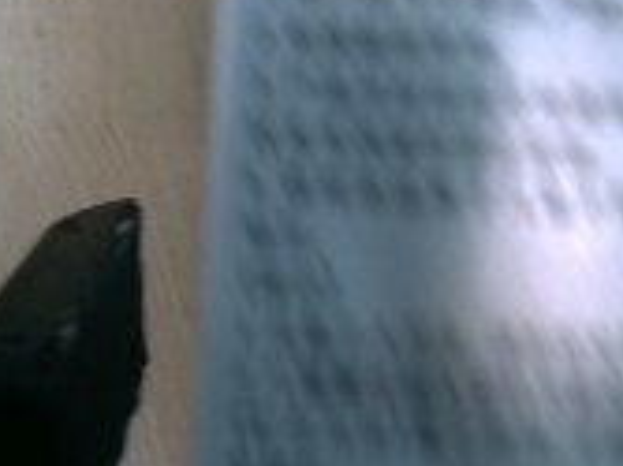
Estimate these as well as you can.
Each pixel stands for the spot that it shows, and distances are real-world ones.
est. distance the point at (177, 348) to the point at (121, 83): 5 centimetres.
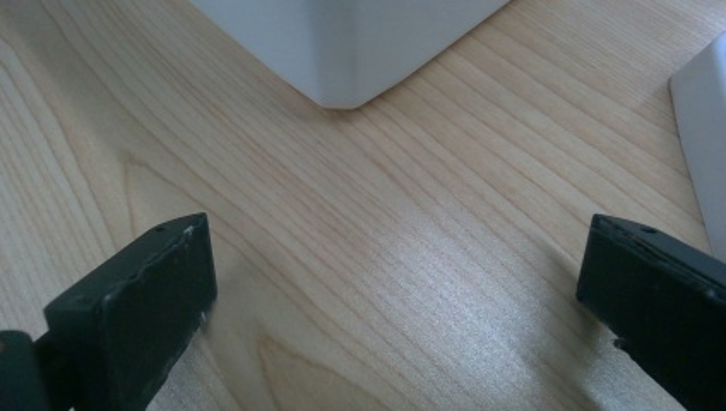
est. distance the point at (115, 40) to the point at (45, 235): 8 centimetres.
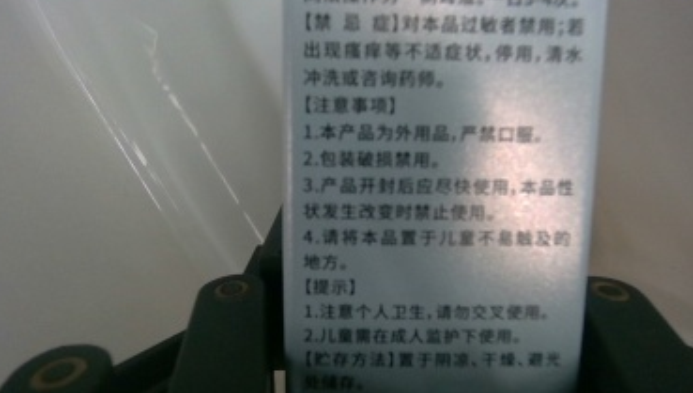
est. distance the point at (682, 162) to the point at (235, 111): 19 centimetres.
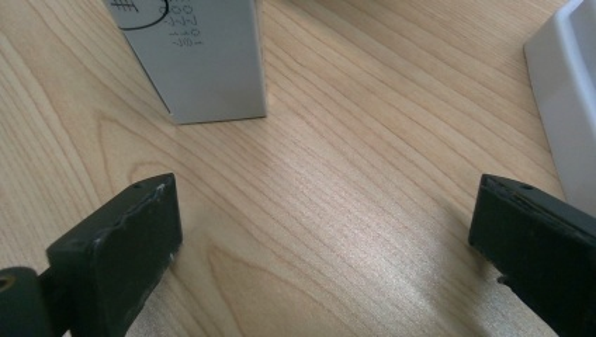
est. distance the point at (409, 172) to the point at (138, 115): 11 centimetres.
